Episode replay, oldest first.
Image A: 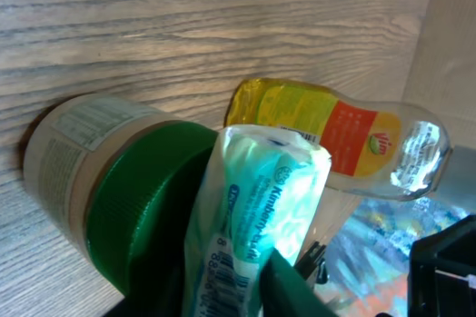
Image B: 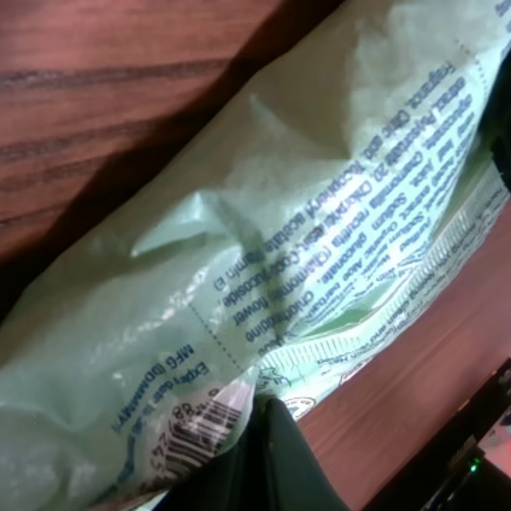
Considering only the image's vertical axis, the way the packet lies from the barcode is up.
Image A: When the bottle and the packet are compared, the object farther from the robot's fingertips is the bottle.
